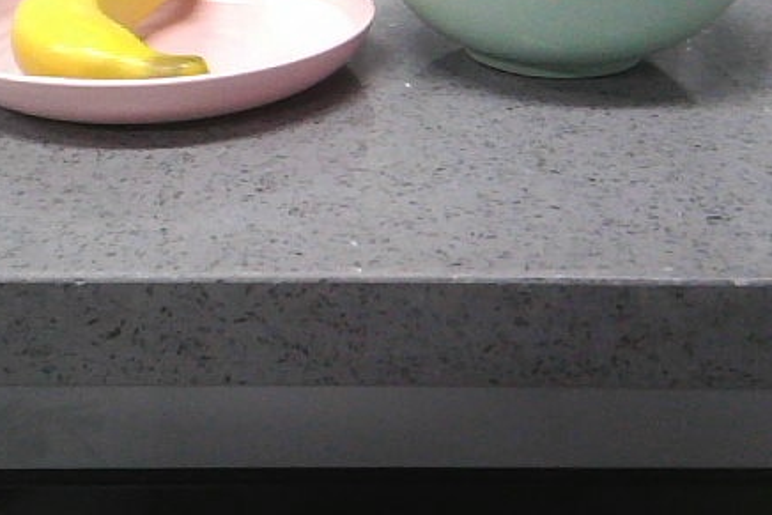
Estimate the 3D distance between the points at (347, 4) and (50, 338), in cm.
24.0
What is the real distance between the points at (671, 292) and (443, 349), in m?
0.07
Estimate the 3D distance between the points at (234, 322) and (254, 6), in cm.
25.5
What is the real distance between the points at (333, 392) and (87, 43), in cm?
15.8
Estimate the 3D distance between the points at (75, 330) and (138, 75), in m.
0.10
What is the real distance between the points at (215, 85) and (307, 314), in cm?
10.5
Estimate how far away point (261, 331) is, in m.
0.26
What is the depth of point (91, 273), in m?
0.25
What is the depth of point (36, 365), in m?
0.26
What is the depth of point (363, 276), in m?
0.25
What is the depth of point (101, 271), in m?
0.25
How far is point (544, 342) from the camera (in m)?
0.26
